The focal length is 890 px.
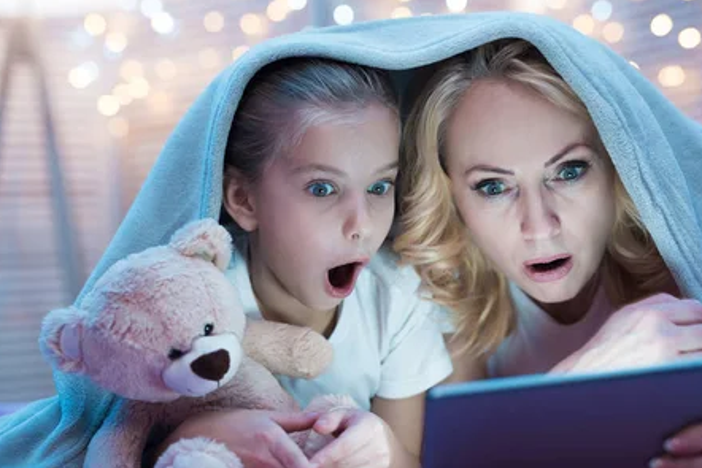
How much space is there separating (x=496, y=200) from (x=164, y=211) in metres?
0.47

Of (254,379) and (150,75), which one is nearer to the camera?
(254,379)

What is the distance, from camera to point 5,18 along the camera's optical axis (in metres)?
2.56

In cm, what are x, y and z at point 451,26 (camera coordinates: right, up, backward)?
(14, 30, -127)

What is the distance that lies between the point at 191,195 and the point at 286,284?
180 millimetres

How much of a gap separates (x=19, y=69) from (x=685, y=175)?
2256 millimetres

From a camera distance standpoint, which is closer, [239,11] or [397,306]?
[397,306]

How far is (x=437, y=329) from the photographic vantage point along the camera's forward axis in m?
1.37

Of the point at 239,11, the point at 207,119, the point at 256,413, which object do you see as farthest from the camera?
the point at 239,11

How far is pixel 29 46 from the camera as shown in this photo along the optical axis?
2338 millimetres

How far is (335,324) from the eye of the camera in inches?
52.0

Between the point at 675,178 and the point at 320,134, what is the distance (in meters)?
0.48

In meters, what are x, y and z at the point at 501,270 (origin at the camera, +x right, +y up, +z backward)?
(0.23, -0.06, -1.37)

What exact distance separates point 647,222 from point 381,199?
35 cm

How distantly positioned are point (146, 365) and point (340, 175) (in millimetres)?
373

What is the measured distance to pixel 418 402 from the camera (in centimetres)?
132

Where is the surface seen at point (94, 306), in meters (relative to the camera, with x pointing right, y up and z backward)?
(-0.28, -0.08, -0.98)

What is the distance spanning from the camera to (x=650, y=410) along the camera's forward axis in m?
0.79

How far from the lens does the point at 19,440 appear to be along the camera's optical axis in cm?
115

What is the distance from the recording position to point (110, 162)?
2.94 m

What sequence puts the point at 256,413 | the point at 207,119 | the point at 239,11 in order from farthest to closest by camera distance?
the point at 239,11 → the point at 207,119 → the point at 256,413

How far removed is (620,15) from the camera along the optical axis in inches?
116

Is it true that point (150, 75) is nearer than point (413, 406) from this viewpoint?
No
